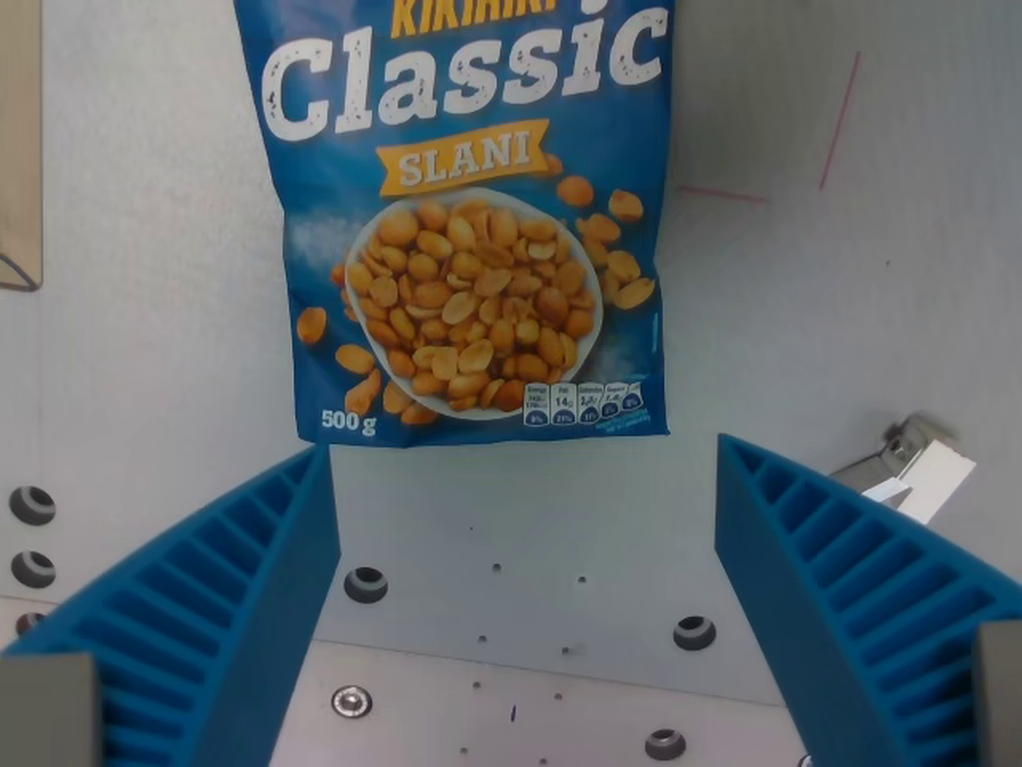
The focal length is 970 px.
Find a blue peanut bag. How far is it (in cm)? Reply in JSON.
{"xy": [467, 151], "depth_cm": 29.7}
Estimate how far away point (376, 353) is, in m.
0.337
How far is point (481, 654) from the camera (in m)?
0.428
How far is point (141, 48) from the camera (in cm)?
32.1
